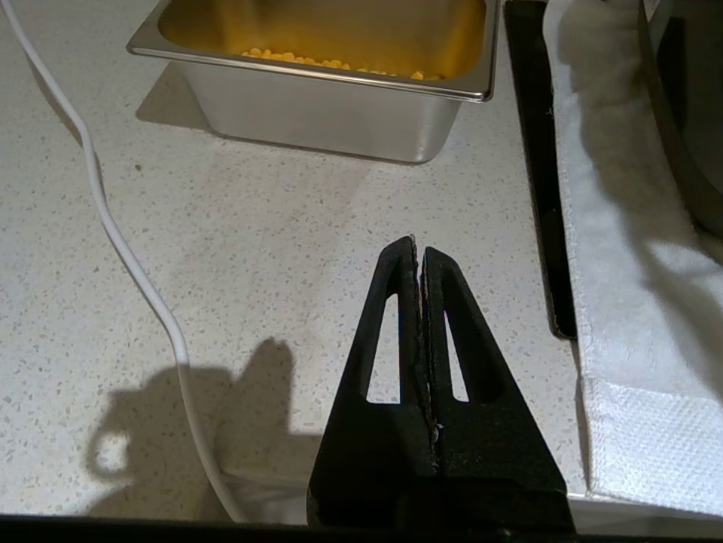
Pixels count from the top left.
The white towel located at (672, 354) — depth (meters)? around 0.32 meters
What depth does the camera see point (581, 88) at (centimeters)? around 46 centimeters
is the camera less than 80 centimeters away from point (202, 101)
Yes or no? yes
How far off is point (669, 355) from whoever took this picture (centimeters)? around 32 centimeters
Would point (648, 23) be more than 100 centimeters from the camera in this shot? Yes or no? no
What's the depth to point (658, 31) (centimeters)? around 41 centimeters
